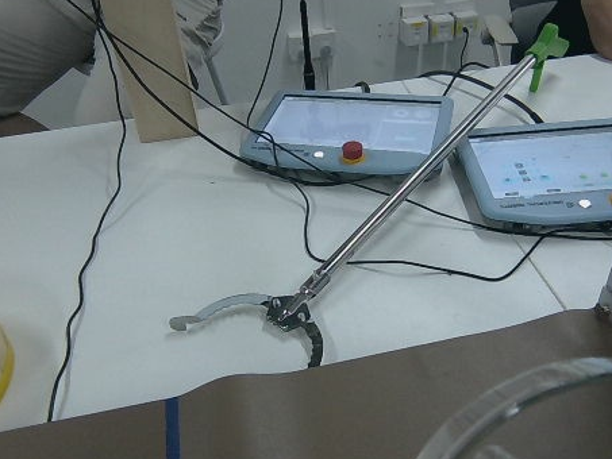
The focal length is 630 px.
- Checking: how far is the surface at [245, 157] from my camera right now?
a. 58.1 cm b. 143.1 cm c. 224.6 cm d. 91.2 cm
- d
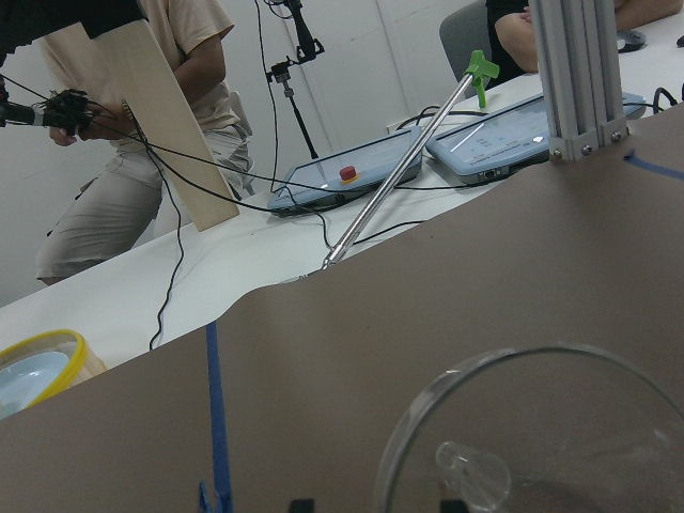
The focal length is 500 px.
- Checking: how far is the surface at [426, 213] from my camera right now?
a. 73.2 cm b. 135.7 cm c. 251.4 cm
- a
